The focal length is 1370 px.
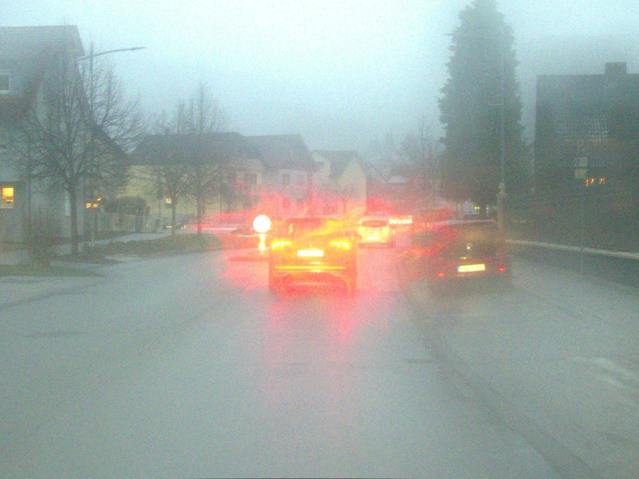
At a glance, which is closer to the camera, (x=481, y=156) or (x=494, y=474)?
(x=494, y=474)

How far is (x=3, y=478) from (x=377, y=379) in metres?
6.20

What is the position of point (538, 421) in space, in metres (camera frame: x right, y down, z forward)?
(1.68, 1.39, 10.53)

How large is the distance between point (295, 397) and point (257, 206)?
36452mm

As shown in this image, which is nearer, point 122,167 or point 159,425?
point 159,425

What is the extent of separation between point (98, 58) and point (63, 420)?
38.6m

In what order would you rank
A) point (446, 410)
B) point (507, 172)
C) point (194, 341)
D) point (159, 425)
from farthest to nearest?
point (507, 172) > point (194, 341) > point (446, 410) > point (159, 425)

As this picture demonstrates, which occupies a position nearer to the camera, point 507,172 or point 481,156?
point 507,172

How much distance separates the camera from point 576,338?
18189 millimetres

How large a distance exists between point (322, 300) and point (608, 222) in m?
8.04

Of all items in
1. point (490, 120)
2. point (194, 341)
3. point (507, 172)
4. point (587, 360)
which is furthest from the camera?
point (490, 120)

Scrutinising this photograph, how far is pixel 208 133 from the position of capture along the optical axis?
70273mm

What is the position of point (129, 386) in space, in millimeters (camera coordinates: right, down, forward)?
(-1758, 1353, 12617)

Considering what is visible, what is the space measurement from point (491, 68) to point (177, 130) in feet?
59.8

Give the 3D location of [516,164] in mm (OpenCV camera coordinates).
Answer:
(8507, -3218, 59286)

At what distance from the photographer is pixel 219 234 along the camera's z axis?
159ft

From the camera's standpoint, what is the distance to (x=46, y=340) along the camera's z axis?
17.6 meters

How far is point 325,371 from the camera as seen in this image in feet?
46.1

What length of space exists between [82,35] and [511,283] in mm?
26274

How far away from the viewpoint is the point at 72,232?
123 feet

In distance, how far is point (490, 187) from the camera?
59.1m

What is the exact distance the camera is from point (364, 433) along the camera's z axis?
1009 cm

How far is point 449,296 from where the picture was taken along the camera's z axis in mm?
26527
